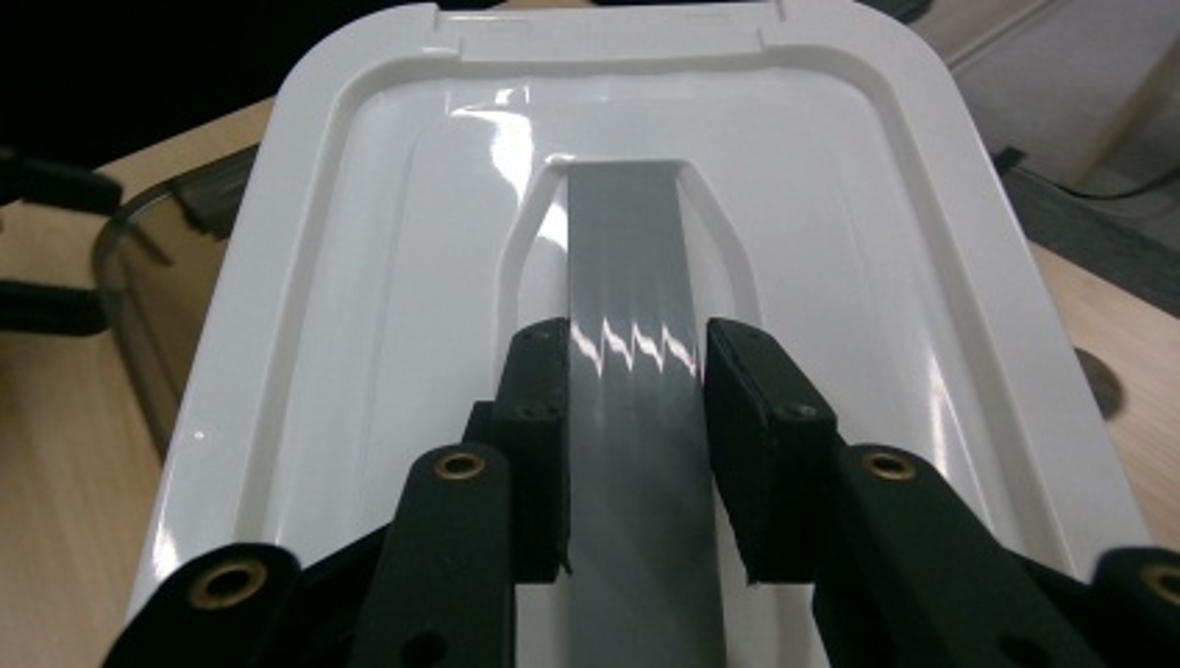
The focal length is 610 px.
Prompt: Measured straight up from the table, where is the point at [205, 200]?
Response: approximately 12.1 centimetres

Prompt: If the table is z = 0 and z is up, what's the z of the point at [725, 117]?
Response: approximately 18.0 centimetres

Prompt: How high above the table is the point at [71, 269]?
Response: approximately 0.0 centimetres

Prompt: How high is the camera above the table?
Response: approximately 27.7 centimetres

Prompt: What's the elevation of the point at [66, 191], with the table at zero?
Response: approximately 8.0 centimetres

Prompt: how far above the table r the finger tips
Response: approximately 18.2 centimetres

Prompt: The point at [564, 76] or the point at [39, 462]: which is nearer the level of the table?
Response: the point at [39, 462]

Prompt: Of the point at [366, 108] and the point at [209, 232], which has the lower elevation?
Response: the point at [209, 232]

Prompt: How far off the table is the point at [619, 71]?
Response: approximately 18.5 centimetres

